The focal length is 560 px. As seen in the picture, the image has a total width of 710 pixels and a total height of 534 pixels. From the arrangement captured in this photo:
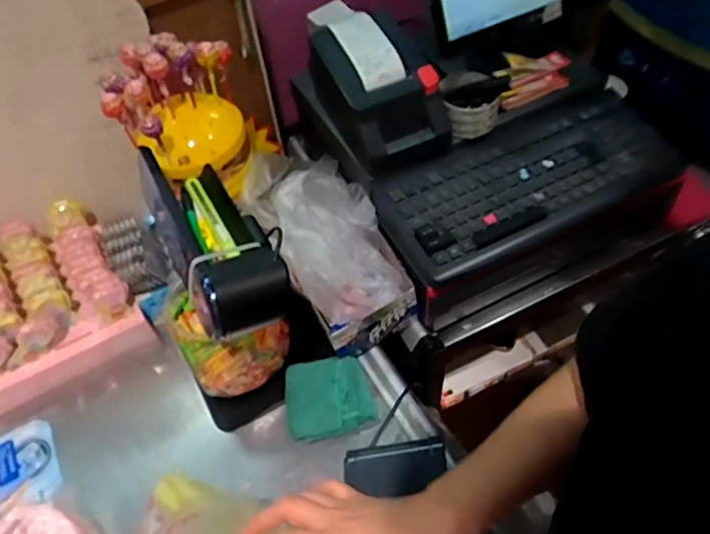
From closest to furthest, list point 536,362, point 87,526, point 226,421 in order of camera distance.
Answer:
point 87,526 → point 226,421 → point 536,362

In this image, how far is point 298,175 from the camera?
0.729 metres

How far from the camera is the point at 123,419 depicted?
70.0cm

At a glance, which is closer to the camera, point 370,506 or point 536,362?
point 370,506

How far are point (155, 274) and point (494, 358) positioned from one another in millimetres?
555

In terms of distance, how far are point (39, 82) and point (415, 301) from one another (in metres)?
0.511

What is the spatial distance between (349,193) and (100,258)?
0.329 m

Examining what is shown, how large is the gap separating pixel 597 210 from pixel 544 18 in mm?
265

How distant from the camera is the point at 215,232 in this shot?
581mm

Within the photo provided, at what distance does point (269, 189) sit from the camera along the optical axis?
73.8 cm

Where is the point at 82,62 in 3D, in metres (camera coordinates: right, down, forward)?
(-0.317, -0.238, 0.650)

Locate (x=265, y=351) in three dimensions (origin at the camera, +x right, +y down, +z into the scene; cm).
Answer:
(-10.4, 9.9, 64.9)

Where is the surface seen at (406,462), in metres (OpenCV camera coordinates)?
(0.049, 0.185, 0.528)

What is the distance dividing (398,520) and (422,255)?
1.076 ft

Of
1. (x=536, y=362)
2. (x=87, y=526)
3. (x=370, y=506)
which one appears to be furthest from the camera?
(x=536, y=362)

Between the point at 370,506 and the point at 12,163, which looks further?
the point at 12,163

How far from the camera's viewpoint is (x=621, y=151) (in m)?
0.737

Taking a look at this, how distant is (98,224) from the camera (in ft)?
2.555

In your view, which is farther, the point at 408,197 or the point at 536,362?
the point at 536,362

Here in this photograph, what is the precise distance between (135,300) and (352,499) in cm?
43.3

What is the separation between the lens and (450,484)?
424mm

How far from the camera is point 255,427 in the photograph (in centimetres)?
69.3

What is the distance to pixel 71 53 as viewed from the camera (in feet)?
2.085
